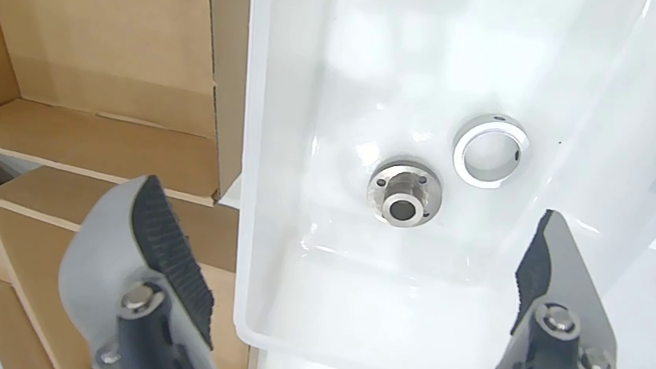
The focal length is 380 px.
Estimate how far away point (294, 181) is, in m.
0.295
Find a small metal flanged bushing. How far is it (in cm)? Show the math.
Location: (405, 192)
Edges: (367, 193), (441, 193)
Apparent size = 441 - 367 = 74 px
Actual size ~ 5.4 cm
Depth = focal length * actual size / apparent size = 380 * 5.4 / 74 = 27.7 cm
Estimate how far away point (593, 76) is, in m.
0.220
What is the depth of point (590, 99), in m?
0.228
